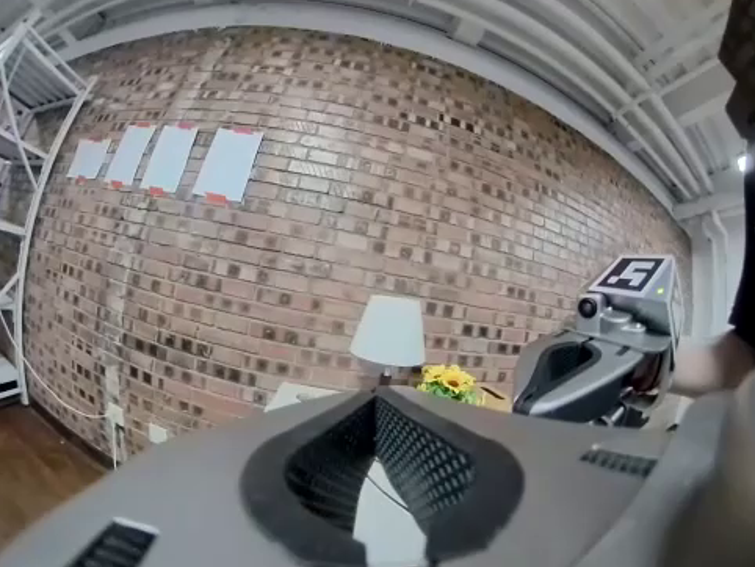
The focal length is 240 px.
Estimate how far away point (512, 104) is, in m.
1.012
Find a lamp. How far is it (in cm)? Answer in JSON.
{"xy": [392, 334], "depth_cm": 58.4}
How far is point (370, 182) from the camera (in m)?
0.863
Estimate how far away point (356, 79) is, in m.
0.896
